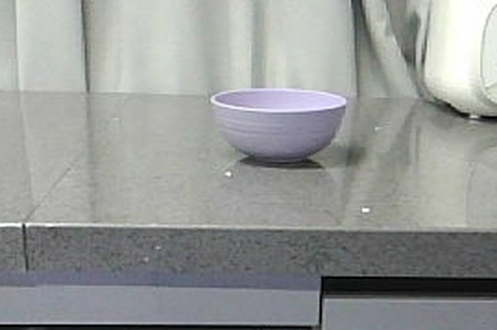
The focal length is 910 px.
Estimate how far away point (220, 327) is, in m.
0.74
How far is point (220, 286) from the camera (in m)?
0.72
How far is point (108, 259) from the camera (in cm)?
70.1
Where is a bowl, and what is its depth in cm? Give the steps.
Location: (279, 122)
Edge pixels: (218, 125), (340, 125)
Span in the image = 340 - 218 = 122 px
Physical span: about 11.7 cm
Depth = focal length * physical span / span in the image = 910 * 11.7 / 122 = 87.3 cm
